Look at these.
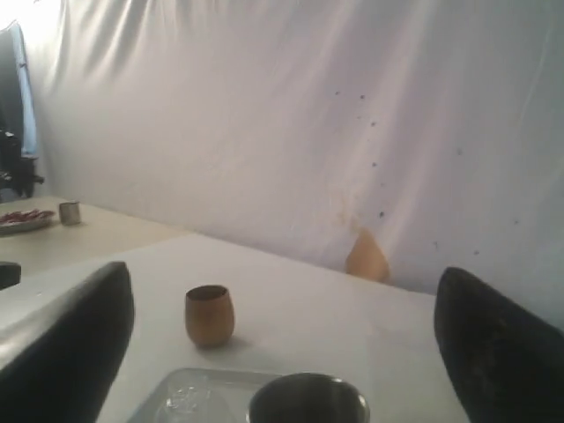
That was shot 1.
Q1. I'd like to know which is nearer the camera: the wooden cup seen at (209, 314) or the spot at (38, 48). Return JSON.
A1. {"answer": "wooden cup seen at (209, 314)"}

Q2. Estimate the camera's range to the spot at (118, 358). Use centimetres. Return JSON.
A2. {"answer_cm": 11.3}

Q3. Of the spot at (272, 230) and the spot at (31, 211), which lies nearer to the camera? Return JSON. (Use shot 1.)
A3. {"answer": "spot at (272, 230)"}

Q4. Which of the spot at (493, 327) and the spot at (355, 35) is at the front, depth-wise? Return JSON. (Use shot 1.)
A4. {"answer": "spot at (493, 327)"}

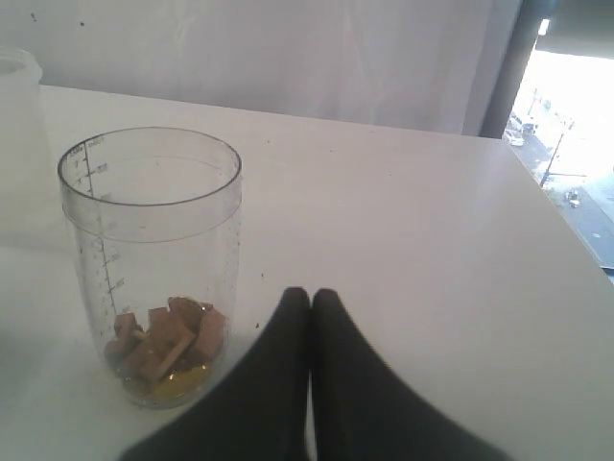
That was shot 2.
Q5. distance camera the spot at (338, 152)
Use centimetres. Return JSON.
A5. {"answer_cm": 63.1}

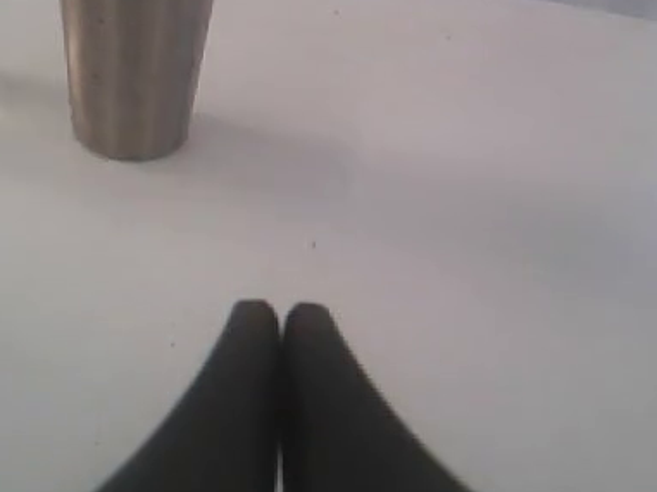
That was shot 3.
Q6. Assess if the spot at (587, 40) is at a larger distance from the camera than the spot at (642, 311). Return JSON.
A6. {"answer": true}

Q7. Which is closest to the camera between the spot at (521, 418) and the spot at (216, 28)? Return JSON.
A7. {"answer": "spot at (521, 418)"}

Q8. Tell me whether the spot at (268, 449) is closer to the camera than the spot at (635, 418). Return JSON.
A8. {"answer": true}

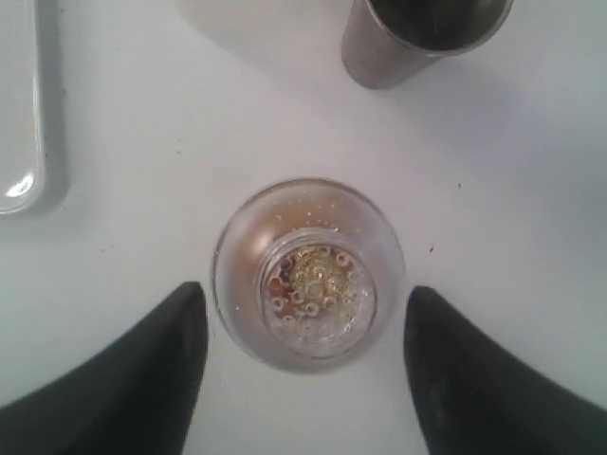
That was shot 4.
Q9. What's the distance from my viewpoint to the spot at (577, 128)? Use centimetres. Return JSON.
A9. {"answer_cm": 39.5}

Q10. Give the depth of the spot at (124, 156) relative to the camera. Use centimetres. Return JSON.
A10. {"answer_cm": 35.4}

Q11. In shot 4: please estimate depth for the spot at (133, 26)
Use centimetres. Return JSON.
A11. {"answer_cm": 35.9}

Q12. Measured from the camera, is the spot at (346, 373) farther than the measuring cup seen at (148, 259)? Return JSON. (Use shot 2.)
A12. {"answer": false}

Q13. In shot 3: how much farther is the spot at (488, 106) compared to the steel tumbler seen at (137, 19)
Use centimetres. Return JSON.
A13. {"answer_cm": 18.9}

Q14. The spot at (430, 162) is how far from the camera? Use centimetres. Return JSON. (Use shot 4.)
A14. {"answer_cm": 38.0}

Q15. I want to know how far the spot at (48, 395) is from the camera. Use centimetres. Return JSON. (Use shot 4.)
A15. {"answer_cm": 6.8}

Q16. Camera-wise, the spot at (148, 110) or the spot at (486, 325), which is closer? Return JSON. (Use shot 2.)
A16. {"answer": "spot at (486, 325)"}

